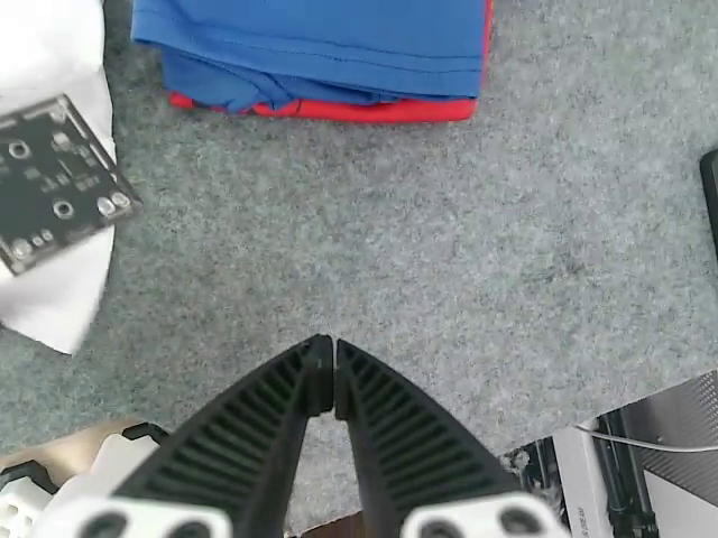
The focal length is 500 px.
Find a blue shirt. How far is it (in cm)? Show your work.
Position in the image: (314, 35)
Edge pixels: (163, 61), (486, 61)
Size in the image = 486 - 163 = 323 px
Real size ~ 14.5 cm
Distance from the camera = focal length * real size / size in the image = 500 * 14.5 / 323 = 22.4 cm
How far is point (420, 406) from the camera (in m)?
0.103
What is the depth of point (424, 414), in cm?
10.0
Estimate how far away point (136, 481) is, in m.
0.079
